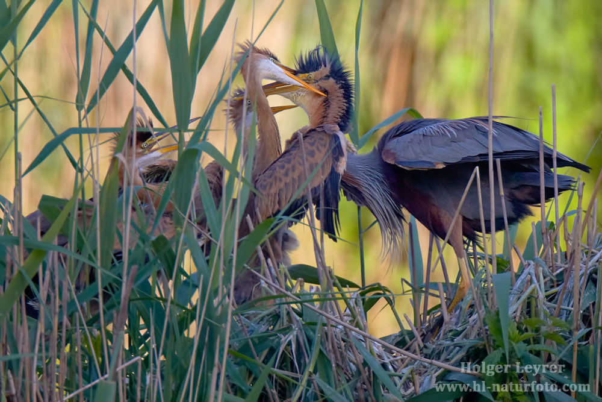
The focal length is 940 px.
### How far is the broad green leaf located at (x=416, y=262) located from the dry reed stalk located at (x=368, y=336), in centimetres? Round it. Reply in plain English.
The distance from the broad green leaf located at (x=416, y=262) to the dry reed stalk located at (x=368, y=336) is 43 cm.

### Across, is the broad green leaf located at (x=416, y=262) bigger than 1 cm? (yes/no)
Yes.

### Quick one: the dry reed stalk located at (x=368, y=336) or the broad green leaf located at (x=416, y=262), which is farther out from the camera? Reply in plain English.
Of the broad green leaf located at (x=416, y=262) and the dry reed stalk located at (x=368, y=336), the one farther from the camera is the broad green leaf.

